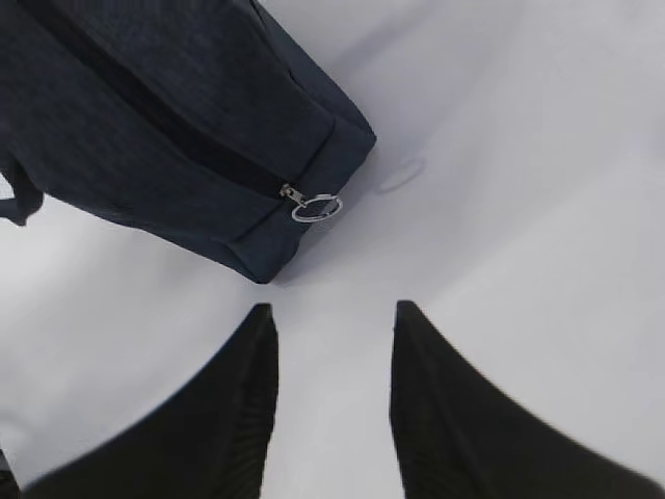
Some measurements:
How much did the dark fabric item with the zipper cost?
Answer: Can't tell from the photo.
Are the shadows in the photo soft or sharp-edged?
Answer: The shadows are mostly soft and blurry.
How far back from the lens is point column 478, row 219? Report lengths in mm. Leave out the unit.
Answer: 321
Depth of the bag at column 157, row 113 from the viewer? Report lengths in mm. Leave out the unit.
Answer: 210
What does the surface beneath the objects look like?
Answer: It is a plain, smooth, pale white or light grey surface.
Please report the distance between the lens and point column 446, row 303. Report lengths in mm. Leave out the unit.
Answer: 317
